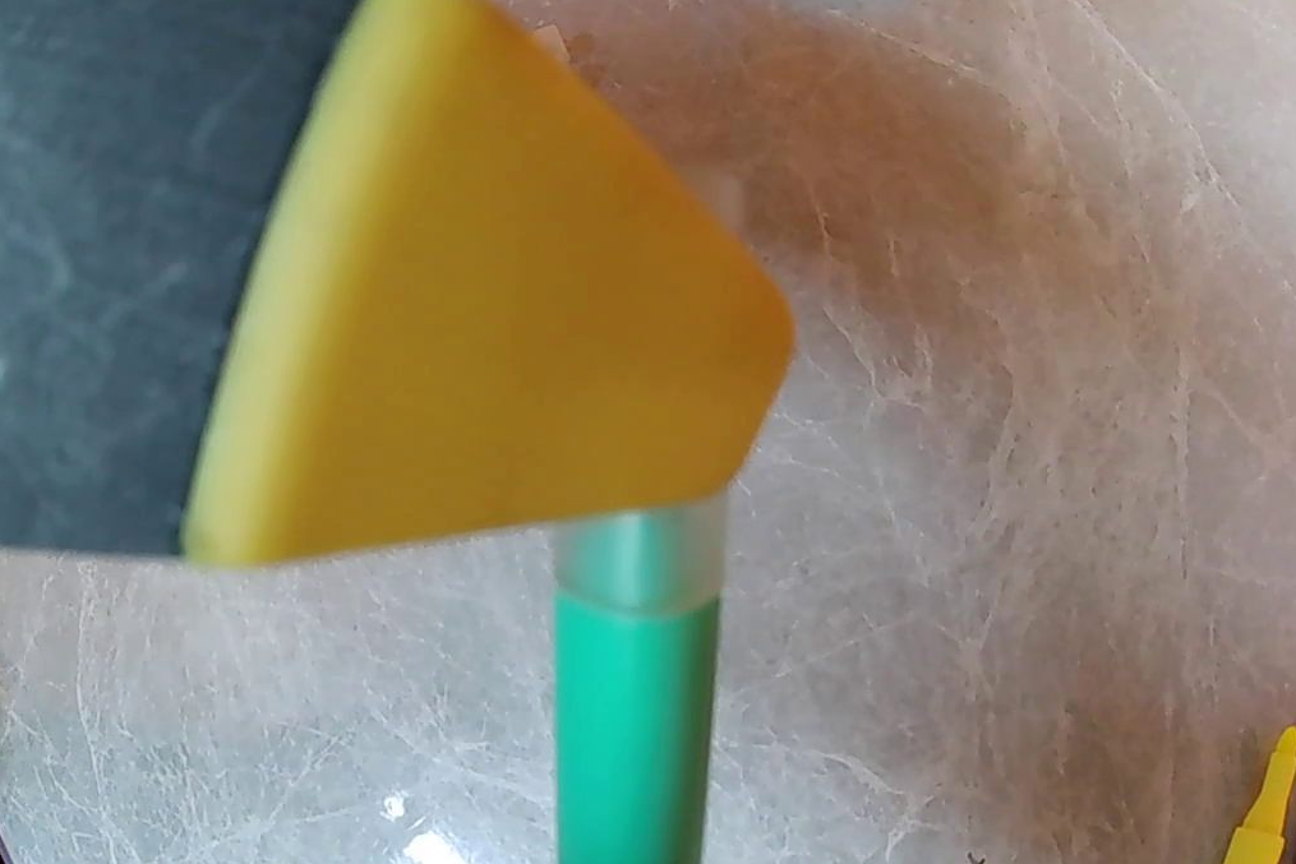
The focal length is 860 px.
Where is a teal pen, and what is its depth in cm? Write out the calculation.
Position in the image: (637, 823)
Edges: (557, 805), (705, 811)
Size in the image = √((705 − 557)² + (811 − 805)²) = 148 px
True size ≈ 1.4 cm
Distance = focal length × true size ÷ size in the image = 860 × 1.4 ÷ 148 = 8.1 cm
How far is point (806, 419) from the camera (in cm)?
21.2
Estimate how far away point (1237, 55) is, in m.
0.196
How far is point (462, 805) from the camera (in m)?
0.211
